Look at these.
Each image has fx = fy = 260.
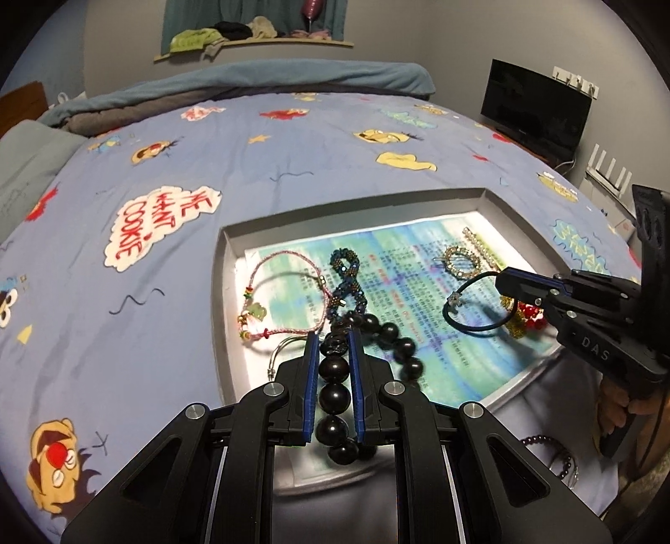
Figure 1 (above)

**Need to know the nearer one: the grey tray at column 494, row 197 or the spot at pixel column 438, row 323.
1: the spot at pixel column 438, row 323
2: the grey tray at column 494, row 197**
1

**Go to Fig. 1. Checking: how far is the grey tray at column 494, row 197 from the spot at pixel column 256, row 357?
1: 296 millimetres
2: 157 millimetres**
1

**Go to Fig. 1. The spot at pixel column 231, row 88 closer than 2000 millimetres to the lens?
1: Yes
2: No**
1

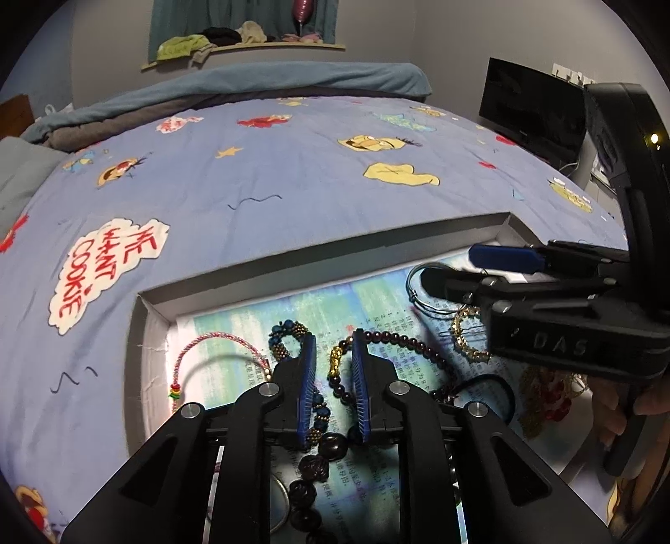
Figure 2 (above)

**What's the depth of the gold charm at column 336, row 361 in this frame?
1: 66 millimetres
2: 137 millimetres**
2

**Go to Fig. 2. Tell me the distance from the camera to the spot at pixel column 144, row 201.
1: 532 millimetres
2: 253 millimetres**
2

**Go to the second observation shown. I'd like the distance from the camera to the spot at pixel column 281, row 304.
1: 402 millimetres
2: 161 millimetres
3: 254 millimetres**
2

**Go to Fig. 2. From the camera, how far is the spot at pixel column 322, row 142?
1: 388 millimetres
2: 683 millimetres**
1

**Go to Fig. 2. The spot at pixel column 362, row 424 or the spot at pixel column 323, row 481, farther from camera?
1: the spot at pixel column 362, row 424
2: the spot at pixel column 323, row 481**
2

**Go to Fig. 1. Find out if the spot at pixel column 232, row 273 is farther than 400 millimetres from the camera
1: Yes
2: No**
2

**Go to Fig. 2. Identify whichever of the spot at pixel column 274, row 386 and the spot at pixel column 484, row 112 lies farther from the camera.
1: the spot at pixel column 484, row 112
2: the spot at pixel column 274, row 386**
1

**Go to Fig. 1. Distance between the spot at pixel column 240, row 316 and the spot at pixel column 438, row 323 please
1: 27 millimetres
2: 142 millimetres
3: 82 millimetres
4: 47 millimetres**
2

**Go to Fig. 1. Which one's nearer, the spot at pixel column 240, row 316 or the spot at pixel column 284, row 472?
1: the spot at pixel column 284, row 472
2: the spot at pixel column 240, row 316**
1

